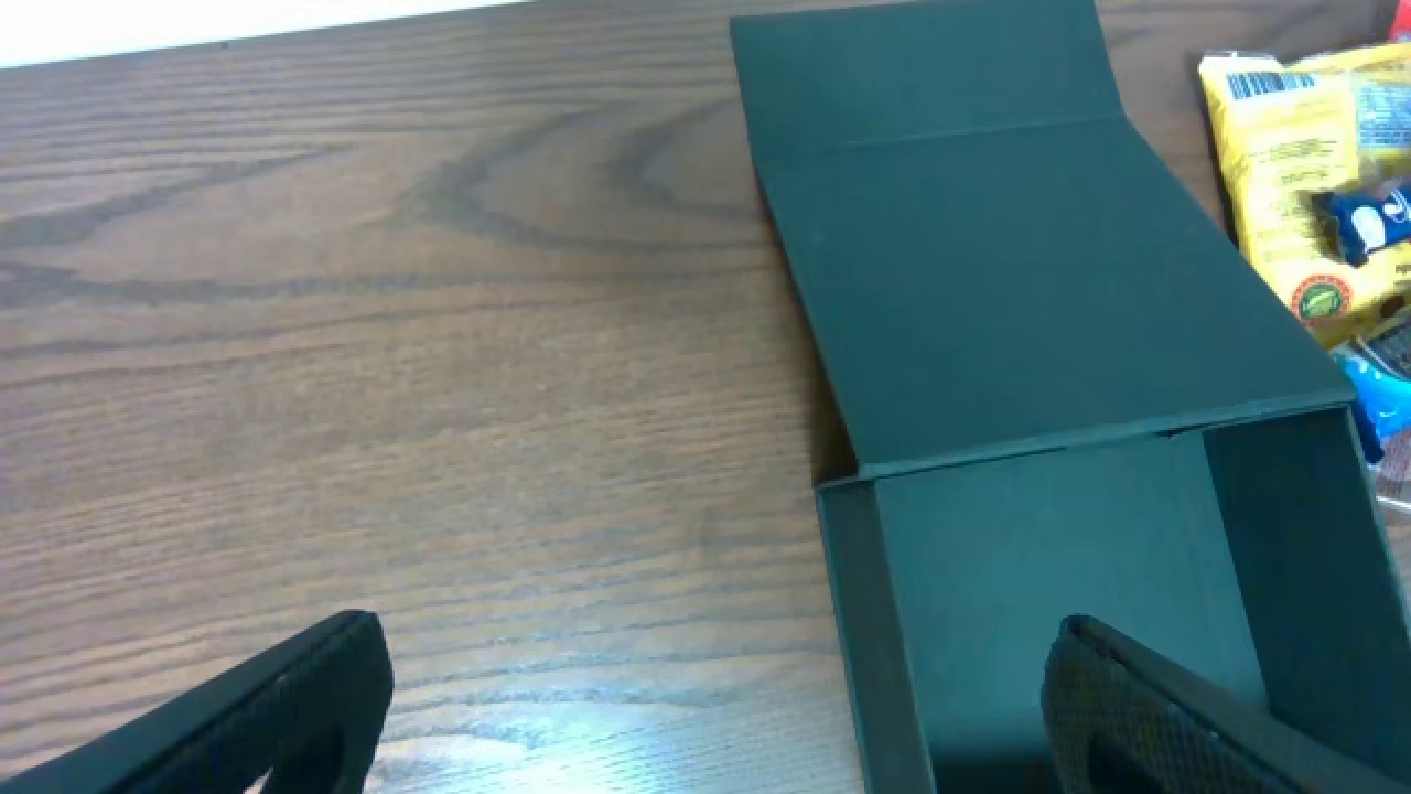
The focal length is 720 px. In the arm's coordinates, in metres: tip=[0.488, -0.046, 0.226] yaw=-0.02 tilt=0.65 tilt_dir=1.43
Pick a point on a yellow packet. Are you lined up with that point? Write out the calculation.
Yellow packet: pixel (1310, 117)
Going straight down, the gripper lands at: (661, 569)
Error right in the image: about 0.319 m
Error up in the image: about 0.221 m
Image right, in the arm's axes = (cos(yaw), sin(yaw)) = (cos(-0.02), sin(-0.02)) = (1.000, -0.020)
Image up, in the arm's axes = (-sin(yaw), cos(yaw)) = (0.020, 1.000)
Move = error right * image right + error up * image up = 0.319 * (1.000, -0.020) + 0.221 * (0.020, 1.000) = (0.323, 0.215) m
Goal = tip + move = (0.488, -0.046) + (0.323, 0.215) = (0.811, 0.169) m
Length of the move = sqrt(0.323^2 + 0.215^2) = 0.388 m
Lined up (within 0.02 m)? 0.388 >= 0.02, so no
